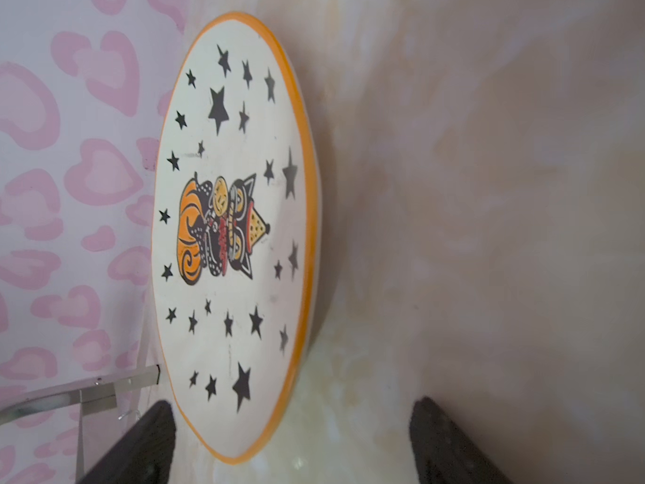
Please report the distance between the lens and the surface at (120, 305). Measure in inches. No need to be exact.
16 inches.
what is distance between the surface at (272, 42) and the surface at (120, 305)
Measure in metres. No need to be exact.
0.42 metres.
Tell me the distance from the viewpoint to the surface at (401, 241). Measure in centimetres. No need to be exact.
11 centimetres.
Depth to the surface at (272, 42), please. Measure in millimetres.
132 millimetres.
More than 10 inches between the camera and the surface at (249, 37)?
No.
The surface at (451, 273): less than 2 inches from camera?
No.
